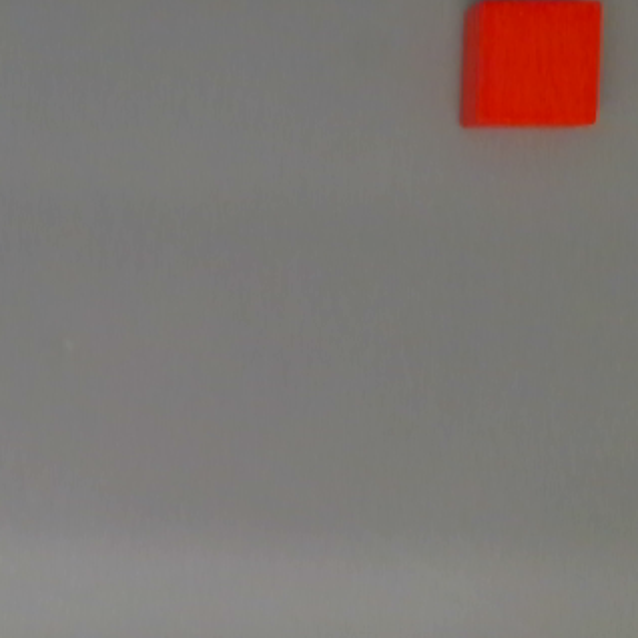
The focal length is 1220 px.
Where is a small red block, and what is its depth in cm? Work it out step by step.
Pixel: (530, 73)
Edges: (464, 63), (598, 63)
Apparent size = 598 - 464 = 134 px
Actual size ≈ 4.7 cm
Depth = focal length × actual size / apparent size = 1220 × 4.7 / 134 = 42.8 cm
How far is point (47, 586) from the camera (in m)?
0.47
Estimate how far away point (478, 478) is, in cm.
47.4
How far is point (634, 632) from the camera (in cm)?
48.1
